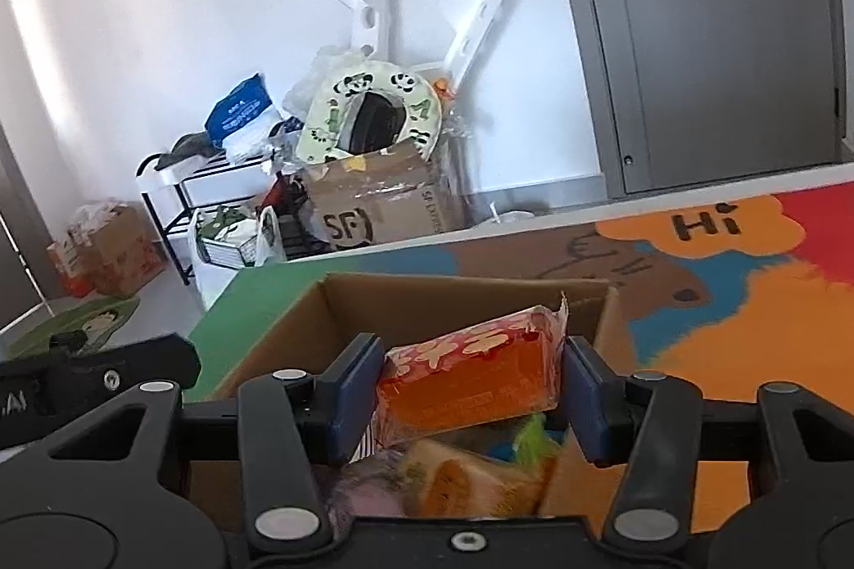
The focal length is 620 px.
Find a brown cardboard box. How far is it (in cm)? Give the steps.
Position in the image: (385, 196)
Endpoints: (314, 210), (451, 181)
Size in pixels = sqrt((451 - 314)^2 + (210 - 181)^2) = 140 px
True size: about 41.5 cm
Depth = focal length * true size / size in pixels = 620 * 41.5 / 140 = 183.8 cm
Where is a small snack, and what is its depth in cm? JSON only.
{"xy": [449, 484], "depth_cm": 21.3}
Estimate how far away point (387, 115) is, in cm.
169.6
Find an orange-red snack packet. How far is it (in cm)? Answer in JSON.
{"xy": [499, 369], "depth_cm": 12.9}
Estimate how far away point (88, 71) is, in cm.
205.5
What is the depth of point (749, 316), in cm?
34.9
